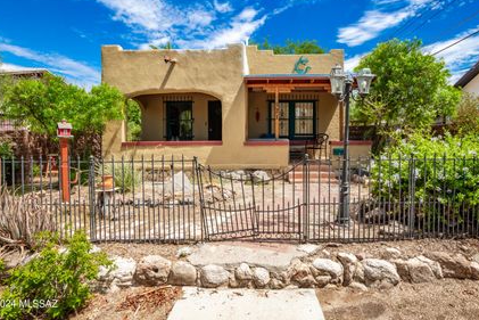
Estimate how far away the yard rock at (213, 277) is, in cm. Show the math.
Edge pixels: (200, 276), (229, 276)
Real span ≈ 36.9 cm
Apparent span = 229 − 200 = 29 px
Focal length ≈ 270 px
Depth = focal length × real span / apparent span = 270 × 36.9 / 29 = 343.6 cm
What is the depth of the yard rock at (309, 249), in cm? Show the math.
Edge pixels: (296, 248), (321, 248)
Real span ≈ 34.3 cm
Apparent span = 321 − 296 = 25 px
Depth = focal length × real span / apparent span = 270 × 34.3 / 25 = 370.4 cm
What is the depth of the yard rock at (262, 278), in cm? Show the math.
Edge pixels: (261, 267), (261, 287)
Real span ≈ 24.6 cm
Apparent span = 287 − 267 = 20 px
Depth = focal length × real span / apparent span = 270 × 24.6 / 20 = 332.1 cm
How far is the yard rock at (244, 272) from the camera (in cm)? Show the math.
Edge pixels: (244, 262), (244, 281)
Real span ≈ 22.7 cm
Apparent span = 281 − 262 = 19 px
Depth = focal length × real span / apparent span = 270 × 22.7 / 19 = 322.6 cm
